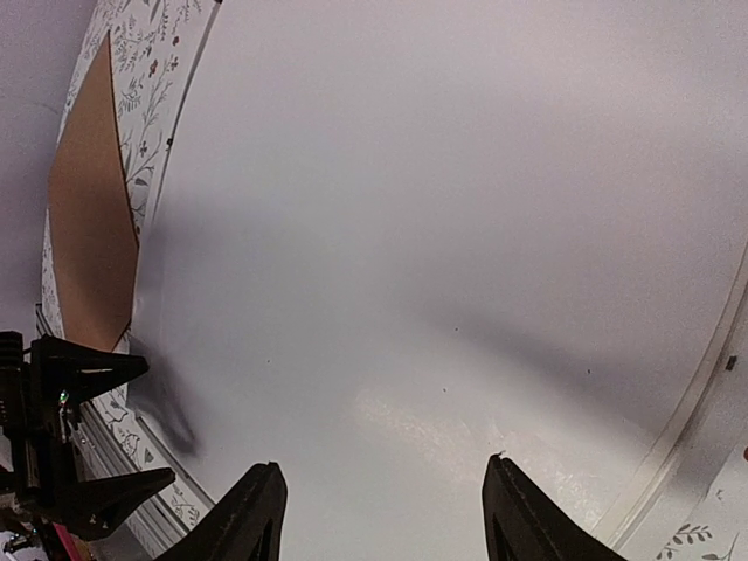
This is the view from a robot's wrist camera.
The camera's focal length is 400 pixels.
Moving straight along its axis, the tool tip reaches the level of the brown backing board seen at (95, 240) after 27.0 centimetres.
The lateral correction needed for the brown backing board is to the left.
